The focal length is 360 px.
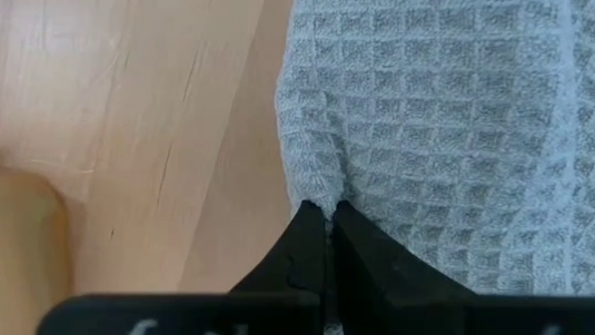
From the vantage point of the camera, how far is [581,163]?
0.342 ft

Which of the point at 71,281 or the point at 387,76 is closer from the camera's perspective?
the point at 387,76

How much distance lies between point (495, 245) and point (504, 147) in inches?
1.18

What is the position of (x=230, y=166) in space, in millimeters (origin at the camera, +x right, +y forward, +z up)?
(-23, 125, 0)

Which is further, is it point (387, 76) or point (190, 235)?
point (190, 235)

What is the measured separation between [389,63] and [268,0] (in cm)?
4.3

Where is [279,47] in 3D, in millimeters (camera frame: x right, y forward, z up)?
(-6, 114, 38)

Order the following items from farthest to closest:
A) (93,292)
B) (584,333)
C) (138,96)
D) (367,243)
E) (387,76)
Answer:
(93,292) > (138,96) > (387,76) > (367,243) > (584,333)

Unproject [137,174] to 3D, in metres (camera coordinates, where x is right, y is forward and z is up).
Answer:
(-0.059, 0.131, -0.002)

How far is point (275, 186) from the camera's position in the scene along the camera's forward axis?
0.124 metres

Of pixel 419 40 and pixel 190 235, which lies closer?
pixel 419 40

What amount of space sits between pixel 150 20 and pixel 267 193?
7.0 cm

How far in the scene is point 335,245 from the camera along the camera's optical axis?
82mm

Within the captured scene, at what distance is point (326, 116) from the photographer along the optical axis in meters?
0.108

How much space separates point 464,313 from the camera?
0.038 meters

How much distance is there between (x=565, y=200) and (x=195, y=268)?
12.2 cm

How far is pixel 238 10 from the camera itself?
0.113 m

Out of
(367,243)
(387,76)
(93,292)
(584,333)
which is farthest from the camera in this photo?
(93,292)

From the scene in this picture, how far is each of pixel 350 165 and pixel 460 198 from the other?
3.3 cm

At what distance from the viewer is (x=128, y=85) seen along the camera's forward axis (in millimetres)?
124

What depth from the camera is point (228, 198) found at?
0.127m

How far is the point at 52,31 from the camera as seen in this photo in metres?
0.125

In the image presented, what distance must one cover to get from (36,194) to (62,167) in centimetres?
1.4
